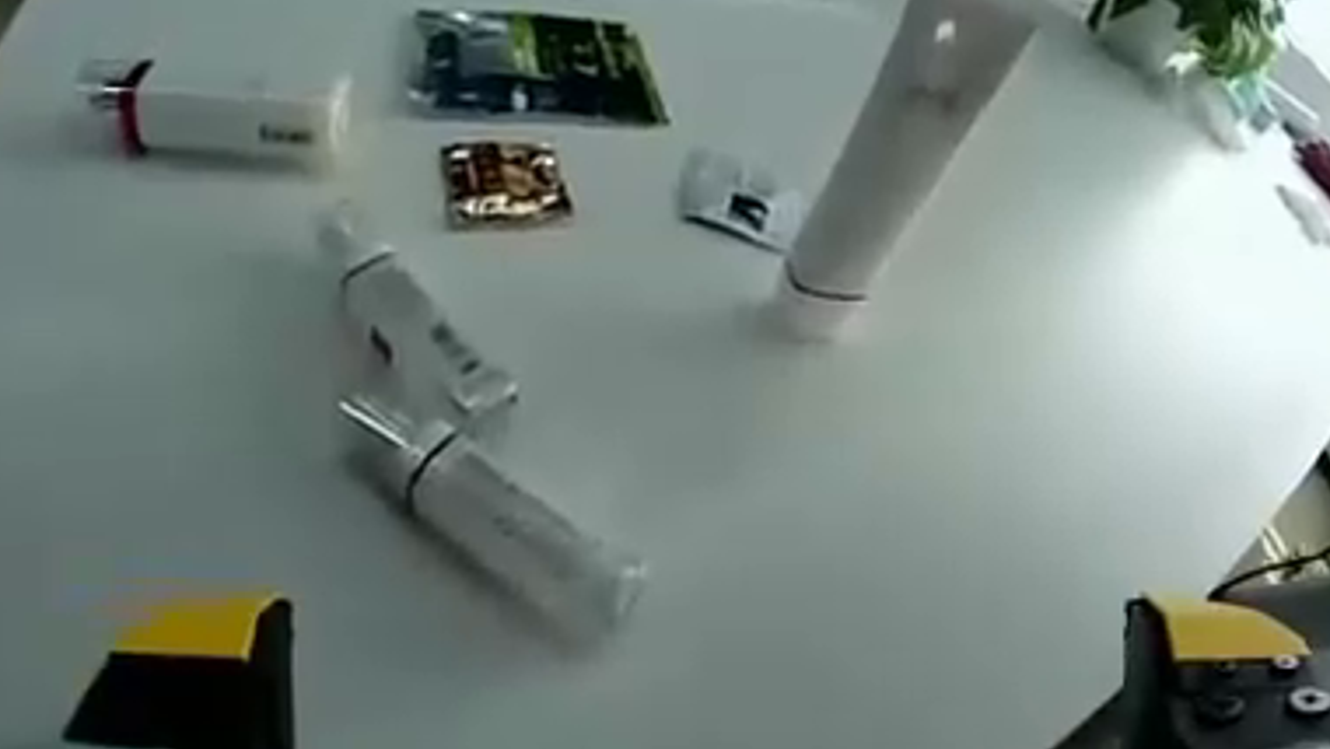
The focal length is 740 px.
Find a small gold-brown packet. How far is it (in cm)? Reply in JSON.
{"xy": [509, 176], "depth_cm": 36.9}
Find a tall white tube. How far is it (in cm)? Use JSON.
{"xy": [883, 159], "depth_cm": 28.4}
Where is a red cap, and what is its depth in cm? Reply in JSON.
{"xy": [127, 110], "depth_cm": 28.0}
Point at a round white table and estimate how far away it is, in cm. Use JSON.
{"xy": [981, 488], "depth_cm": 32.8}
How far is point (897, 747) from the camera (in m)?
0.230
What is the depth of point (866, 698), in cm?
24.2
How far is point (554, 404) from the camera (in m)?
0.290
